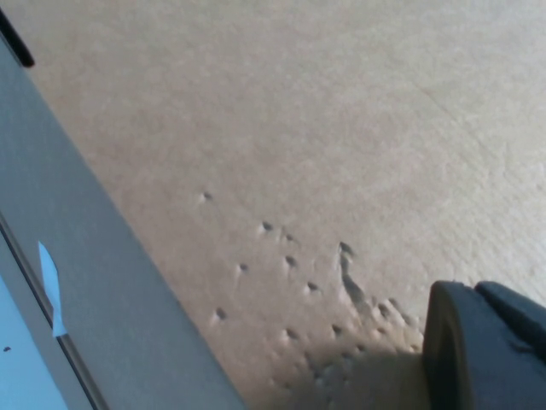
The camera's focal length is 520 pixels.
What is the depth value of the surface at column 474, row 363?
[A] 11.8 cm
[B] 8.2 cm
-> B
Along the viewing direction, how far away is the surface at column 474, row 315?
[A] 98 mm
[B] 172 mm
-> A
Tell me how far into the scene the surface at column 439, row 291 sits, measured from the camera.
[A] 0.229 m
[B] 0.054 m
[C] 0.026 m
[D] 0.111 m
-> D
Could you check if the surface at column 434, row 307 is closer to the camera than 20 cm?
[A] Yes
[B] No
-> A
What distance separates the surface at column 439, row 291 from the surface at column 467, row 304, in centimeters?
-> 0.9 cm.
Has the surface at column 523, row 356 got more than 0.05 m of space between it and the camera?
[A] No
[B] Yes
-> B
